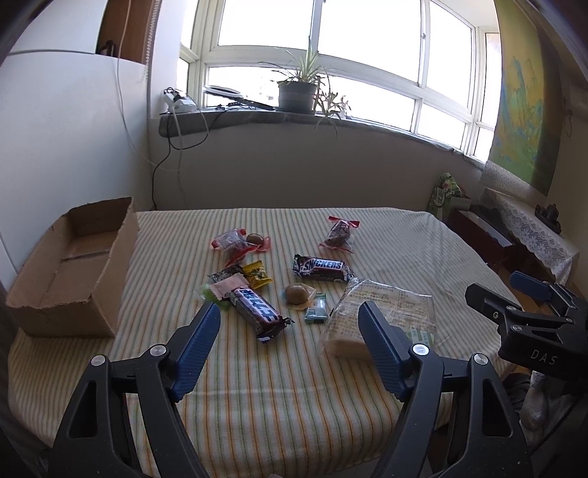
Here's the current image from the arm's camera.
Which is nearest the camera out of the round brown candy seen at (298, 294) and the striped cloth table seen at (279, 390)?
the striped cloth table
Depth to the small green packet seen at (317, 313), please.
23.6 cm
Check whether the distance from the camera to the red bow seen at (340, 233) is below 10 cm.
no
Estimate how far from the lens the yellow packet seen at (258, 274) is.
27.9 cm
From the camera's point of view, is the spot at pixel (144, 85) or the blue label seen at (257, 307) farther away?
the spot at pixel (144, 85)
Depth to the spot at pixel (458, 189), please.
78.6 cm
